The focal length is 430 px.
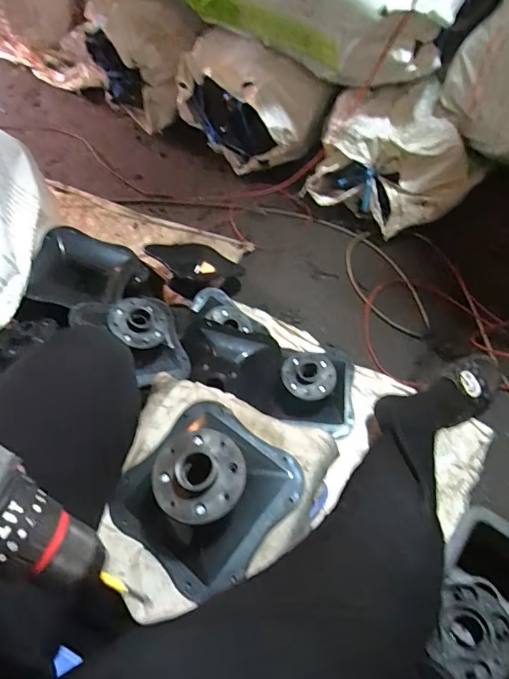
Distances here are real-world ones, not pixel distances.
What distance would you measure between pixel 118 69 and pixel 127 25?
0.135m

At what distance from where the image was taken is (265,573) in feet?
1.370

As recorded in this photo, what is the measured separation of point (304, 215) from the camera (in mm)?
1122

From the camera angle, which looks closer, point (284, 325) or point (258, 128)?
point (284, 325)

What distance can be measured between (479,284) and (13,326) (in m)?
1.092

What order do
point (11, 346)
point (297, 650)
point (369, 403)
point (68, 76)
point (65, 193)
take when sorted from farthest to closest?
point (68, 76), point (65, 193), point (369, 403), point (11, 346), point (297, 650)

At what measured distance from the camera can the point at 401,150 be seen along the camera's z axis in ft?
3.071

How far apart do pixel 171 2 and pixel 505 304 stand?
1153 mm

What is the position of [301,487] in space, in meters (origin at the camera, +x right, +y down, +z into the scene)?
(0.056, 0.175, 0.513)

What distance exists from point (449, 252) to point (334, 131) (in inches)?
17.86

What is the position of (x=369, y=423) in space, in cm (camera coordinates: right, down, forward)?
(21.6, 15.8, 81.7)

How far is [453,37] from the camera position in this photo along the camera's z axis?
0.902 metres

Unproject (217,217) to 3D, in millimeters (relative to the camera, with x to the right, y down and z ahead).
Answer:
(-101, -332, 1177)

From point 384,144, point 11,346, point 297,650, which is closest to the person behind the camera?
point 297,650

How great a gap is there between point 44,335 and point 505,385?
2.835 feet

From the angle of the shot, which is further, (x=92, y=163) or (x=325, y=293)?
(x=92, y=163)

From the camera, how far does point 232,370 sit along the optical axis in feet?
2.459

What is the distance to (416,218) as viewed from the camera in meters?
1.022

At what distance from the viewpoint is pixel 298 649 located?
36.3cm

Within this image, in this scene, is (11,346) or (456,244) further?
(456,244)

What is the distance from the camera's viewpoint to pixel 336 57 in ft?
2.978

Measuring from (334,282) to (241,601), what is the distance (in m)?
0.752

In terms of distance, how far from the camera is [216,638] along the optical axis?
1.229ft
